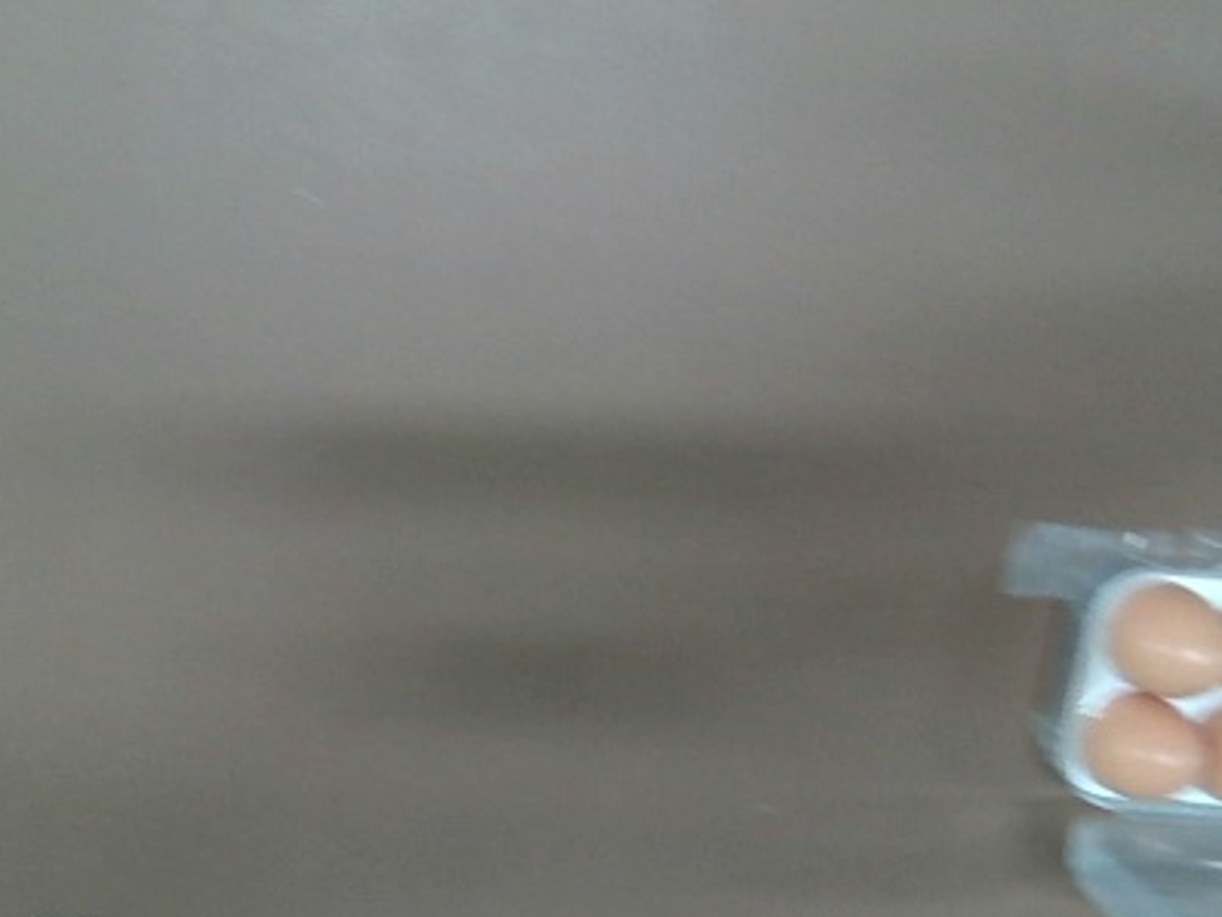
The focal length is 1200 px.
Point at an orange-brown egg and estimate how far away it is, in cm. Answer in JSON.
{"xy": [1140, 749], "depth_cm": 45.4}
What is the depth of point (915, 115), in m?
0.436
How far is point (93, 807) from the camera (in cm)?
48.9
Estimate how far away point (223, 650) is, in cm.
47.4
